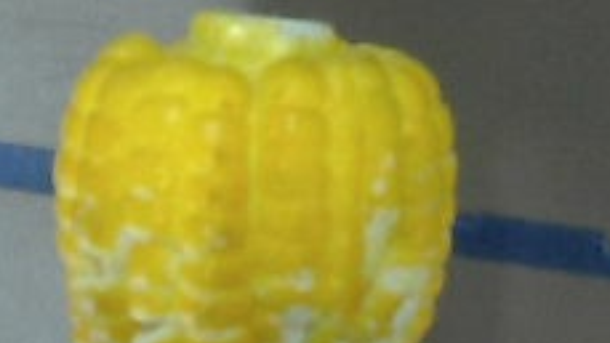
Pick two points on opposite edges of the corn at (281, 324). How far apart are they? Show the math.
Physical size ≈ 4.3 cm
Opposite edges: (73, 324), (430, 324)
Apparent size = 430 − 73 = 357 px
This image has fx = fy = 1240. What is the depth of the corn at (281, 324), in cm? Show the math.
Depth = focal length × physical size / apparent size = 1240 × 4.3 / 357 = 14.9 cm
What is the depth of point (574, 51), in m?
0.246
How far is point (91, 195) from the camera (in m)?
0.146
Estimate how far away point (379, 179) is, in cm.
14.1
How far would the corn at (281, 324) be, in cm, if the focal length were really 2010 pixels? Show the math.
Depth = focal length × physical size / apparent size = 2010 × 4.3 / 357 = 24.2 cm
